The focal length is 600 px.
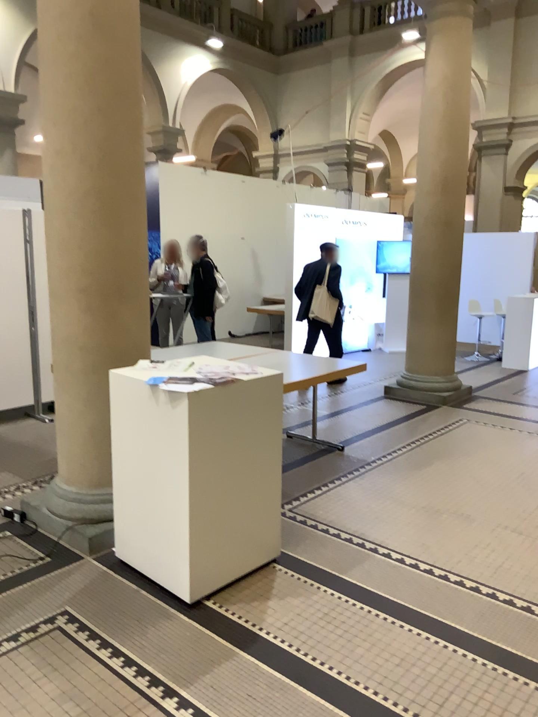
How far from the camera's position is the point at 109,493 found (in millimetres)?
3328

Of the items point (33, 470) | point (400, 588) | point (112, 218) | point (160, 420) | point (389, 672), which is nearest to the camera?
point (389, 672)

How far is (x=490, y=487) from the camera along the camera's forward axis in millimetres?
4020

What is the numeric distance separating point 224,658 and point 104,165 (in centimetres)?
235

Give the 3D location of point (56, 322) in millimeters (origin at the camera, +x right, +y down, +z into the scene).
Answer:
(-1154, -185, 3217)

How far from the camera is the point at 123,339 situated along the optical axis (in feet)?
10.7

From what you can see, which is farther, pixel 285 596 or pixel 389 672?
pixel 285 596

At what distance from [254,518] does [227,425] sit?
0.56m

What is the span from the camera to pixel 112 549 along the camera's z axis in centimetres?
312

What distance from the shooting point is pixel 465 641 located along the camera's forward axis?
2449 mm

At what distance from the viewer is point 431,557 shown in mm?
3119

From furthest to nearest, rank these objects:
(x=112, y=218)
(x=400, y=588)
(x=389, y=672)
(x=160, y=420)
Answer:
1. (x=112, y=218)
2. (x=400, y=588)
3. (x=160, y=420)
4. (x=389, y=672)

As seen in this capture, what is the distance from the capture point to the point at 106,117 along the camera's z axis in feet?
9.83

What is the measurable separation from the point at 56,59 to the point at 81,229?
83 centimetres

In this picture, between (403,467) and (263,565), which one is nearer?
(263,565)

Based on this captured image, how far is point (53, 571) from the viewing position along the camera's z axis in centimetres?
294

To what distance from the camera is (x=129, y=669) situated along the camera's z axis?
2.25 meters

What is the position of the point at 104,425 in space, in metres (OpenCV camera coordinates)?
(-0.92, 0.38, 3.29)

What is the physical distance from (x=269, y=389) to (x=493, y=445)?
107 inches

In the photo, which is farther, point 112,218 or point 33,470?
point 33,470

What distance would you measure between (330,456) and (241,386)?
2.09 metres

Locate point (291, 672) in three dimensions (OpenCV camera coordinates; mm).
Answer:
(80, 1186, 2240)

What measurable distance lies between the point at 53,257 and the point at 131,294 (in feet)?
1.45
